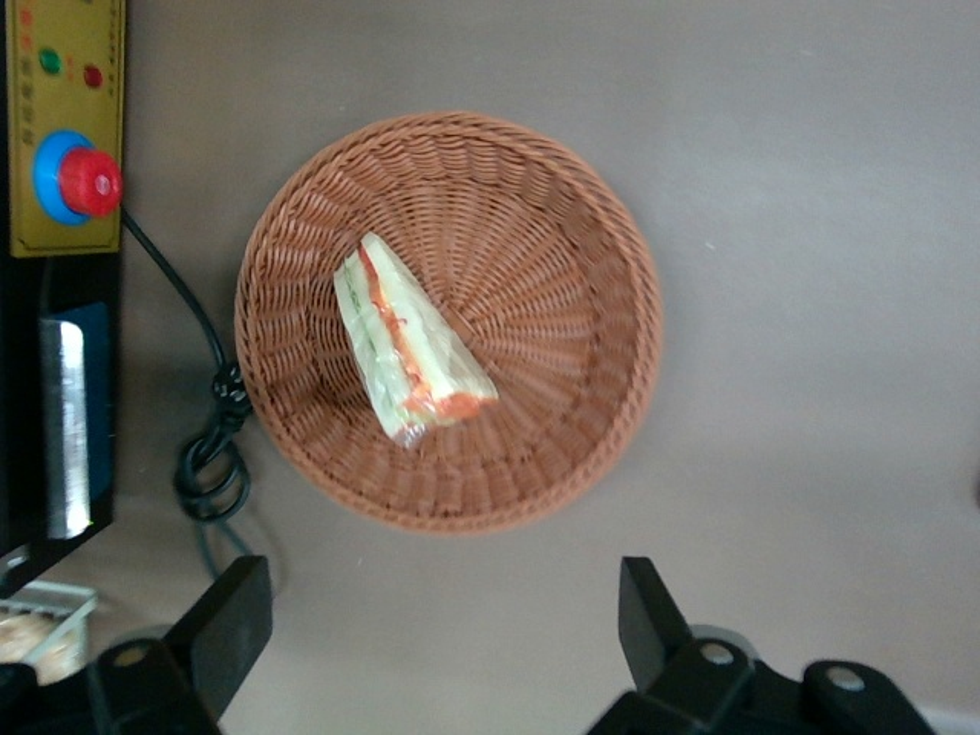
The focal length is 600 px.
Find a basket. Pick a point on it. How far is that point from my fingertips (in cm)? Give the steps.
Where the fingertips would meet: at (450, 565), depth ≈ 16.3 cm
Basket: at (599, 293), depth ≈ 42.8 cm
Ahead = object depth - fingertip depth = 42.8 - 16.3 = 26.5 cm
Right of the fingertips ≈ 8.8 cm
Down from the fingertips ≈ -11.2 cm
Straight-line distance = √(ahead² + right² + down²) = √(26.5² + 8.8² + (-11.2)²) = 30.1 cm
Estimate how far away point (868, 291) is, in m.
0.443
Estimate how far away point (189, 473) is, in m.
0.480
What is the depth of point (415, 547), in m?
0.510
